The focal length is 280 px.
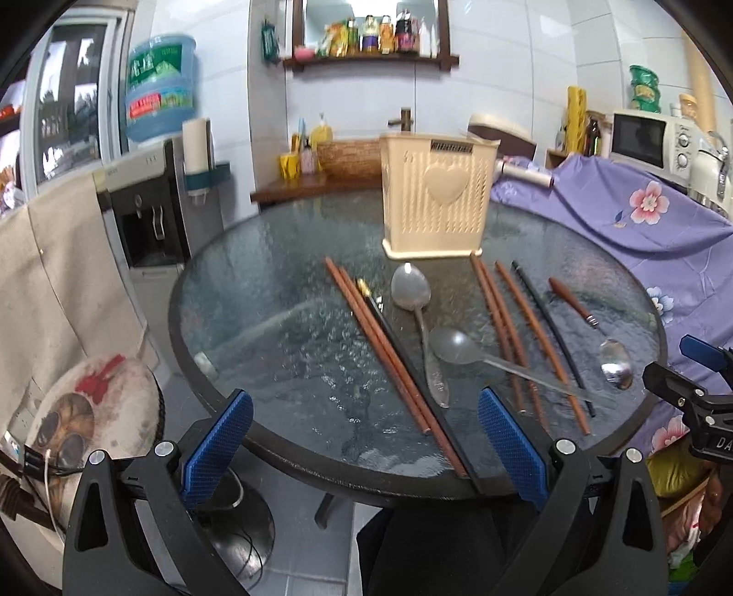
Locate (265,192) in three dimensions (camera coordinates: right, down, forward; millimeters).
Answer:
(-334, -385, 840)

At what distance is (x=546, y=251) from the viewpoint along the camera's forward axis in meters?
0.39

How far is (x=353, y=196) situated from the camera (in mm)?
664

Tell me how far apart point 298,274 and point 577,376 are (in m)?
0.30

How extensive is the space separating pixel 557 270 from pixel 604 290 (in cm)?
8.2

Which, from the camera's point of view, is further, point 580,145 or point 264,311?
point 580,145

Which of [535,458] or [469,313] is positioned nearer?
[535,458]

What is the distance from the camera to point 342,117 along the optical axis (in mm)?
1059

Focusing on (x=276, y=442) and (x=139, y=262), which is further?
(x=139, y=262)

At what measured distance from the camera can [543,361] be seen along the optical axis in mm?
196

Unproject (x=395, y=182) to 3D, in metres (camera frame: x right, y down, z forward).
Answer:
(0.033, -0.142, 0.294)

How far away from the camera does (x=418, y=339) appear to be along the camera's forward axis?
225 mm

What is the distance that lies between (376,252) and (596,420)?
31.6cm

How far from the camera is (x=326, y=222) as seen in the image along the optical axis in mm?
490

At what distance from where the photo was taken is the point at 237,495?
64.6 centimetres

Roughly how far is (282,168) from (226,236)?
765mm

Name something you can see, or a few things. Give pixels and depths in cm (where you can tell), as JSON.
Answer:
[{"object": "round glass table", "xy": [275, 321]}, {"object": "black chopstick", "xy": [555, 331], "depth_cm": 22.1}, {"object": "water dispenser", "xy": [151, 206]}, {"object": "metal spoon", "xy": [415, 302], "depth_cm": 25.6}, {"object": "cream utensil holder", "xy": [438, 199], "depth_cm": 30.8}, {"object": "cushioned seat", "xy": [83, 412]}]

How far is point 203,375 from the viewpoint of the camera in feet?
0.62
